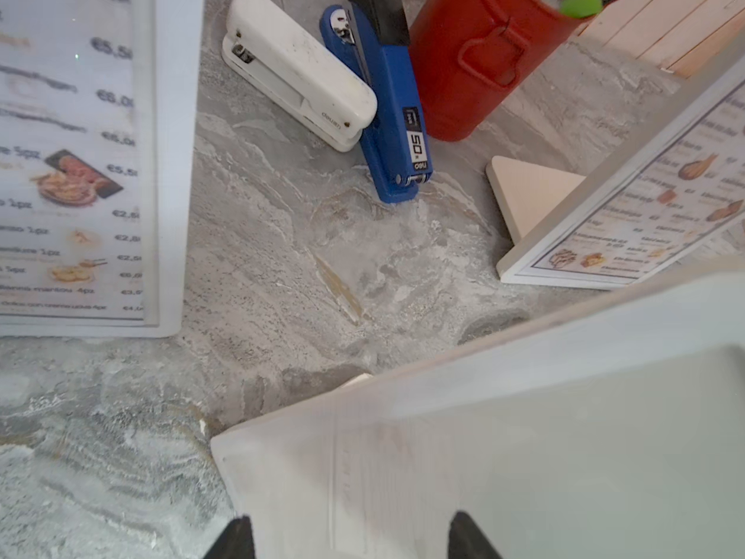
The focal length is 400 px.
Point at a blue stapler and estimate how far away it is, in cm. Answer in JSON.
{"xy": [365, 34], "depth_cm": 26.8}
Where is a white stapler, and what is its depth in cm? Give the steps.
Location: (274, 54)
Edge pixels: (271, 98), (318, 42)
Span in the image = sqrt((318 - 271)^2 + (98 - 42)^2) = 73 px
True span: about 4.5 cm
Depth = focal length * true span / span in the image = 400 * 4.5 / 73 = 24.7 cm
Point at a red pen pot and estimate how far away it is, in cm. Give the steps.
Location: (487, 32)
Edge pixels: (425, 2), (515, 87)
Span in the image = sqrt((515 - 425)^2 + (87 - 2)^2) = 124 px
True span: about 8.1 cm
Depth = focal length * true span / span in the image = 400 * 8.1 / 124 = 26.1 cm
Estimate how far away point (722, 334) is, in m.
0.060
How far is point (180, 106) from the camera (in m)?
0.108
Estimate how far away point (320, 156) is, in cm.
27.9
